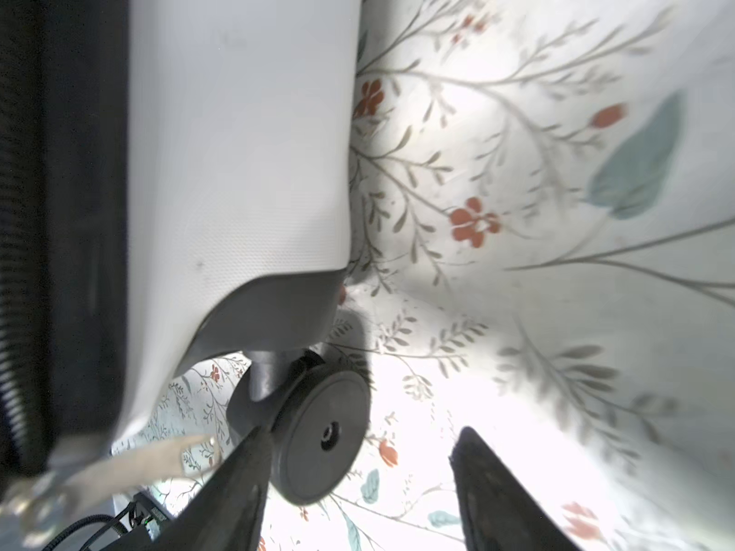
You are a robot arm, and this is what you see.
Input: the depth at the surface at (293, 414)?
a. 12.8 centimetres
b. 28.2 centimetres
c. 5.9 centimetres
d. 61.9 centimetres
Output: a
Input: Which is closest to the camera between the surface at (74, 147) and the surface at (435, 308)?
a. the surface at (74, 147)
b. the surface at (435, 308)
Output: a
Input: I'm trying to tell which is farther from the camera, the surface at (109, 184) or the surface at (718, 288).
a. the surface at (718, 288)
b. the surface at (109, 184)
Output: a
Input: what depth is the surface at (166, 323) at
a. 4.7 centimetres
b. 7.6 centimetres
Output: b
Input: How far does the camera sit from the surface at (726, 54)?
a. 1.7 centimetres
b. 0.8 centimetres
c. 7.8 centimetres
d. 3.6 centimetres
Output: c
